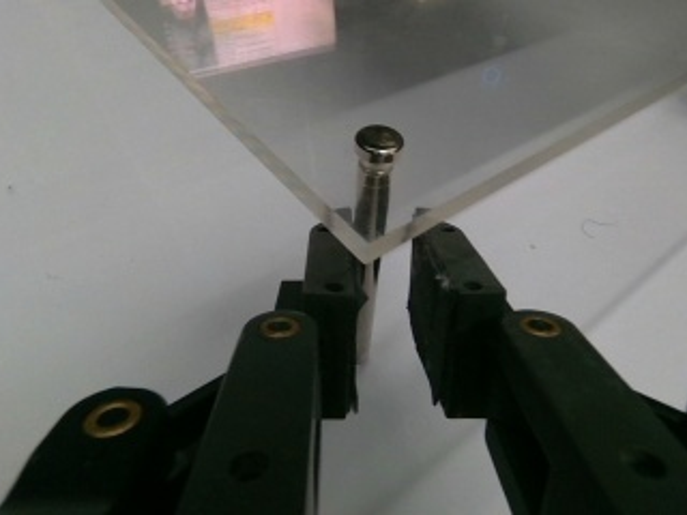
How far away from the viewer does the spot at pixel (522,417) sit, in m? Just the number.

0.07

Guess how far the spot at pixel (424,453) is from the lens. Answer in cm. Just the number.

12

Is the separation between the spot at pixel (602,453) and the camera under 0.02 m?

No

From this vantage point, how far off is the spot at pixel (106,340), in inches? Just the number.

5

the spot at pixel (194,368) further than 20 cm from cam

No

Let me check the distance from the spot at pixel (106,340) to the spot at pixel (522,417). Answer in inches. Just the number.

4

